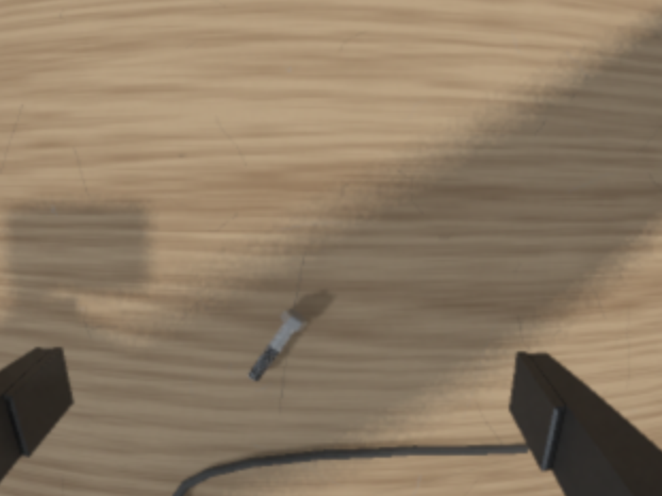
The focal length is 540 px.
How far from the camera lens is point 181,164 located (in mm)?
207

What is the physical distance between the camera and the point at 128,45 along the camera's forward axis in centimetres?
19.4

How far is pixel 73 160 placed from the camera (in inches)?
8.07

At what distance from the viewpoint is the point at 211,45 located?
196mm

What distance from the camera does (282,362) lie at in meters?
0.229

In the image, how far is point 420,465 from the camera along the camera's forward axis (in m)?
0.245
